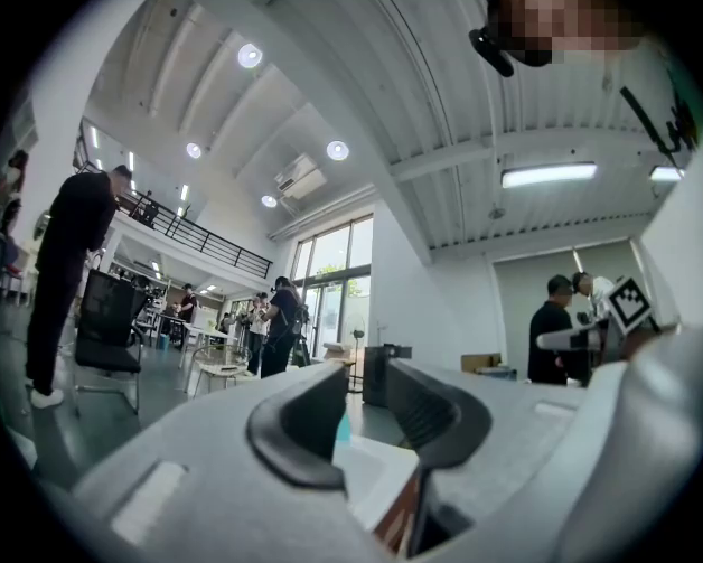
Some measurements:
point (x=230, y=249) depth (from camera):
5.3 m.
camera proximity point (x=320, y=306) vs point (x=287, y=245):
Point (x=320, y=306).
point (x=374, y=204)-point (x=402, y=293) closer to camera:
Point (x=402, y=293).
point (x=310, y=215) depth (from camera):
5.4 m.
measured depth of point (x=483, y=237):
2.5 m.
